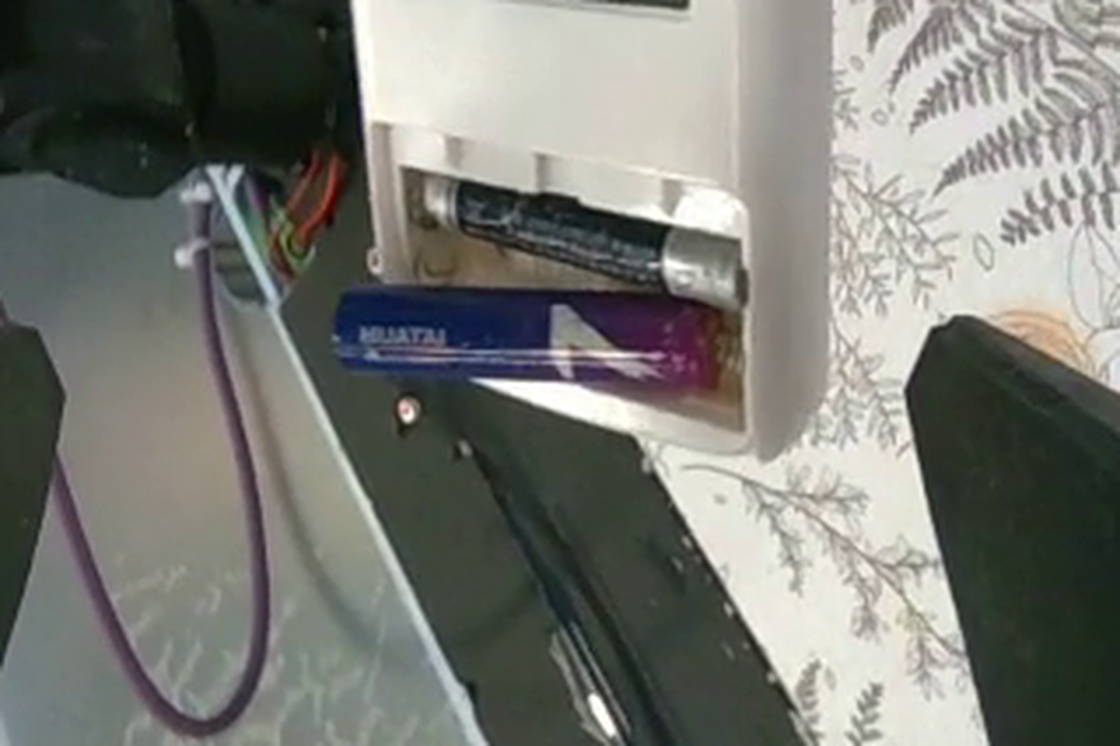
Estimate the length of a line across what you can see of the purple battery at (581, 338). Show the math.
Real size ≈ 4.4 cm
Edges: (334, 325), (729, 346)
Size in pixels = sqrt((729 - 334)^2 + (346 - 325)^2) = 396 px
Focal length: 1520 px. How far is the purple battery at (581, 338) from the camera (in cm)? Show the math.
Distance from the camera = focal length * real size / size in pixels = 1520 * 4.4 / 396 = 16.9 cm
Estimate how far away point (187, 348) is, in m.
0.66
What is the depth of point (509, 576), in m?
0.50
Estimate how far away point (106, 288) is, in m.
0.71
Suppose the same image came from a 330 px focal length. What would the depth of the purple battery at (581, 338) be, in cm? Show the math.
Distance from the camera = focal length * real size / size in pixels = 330 * 4.4 / 396 = 3.7 cm
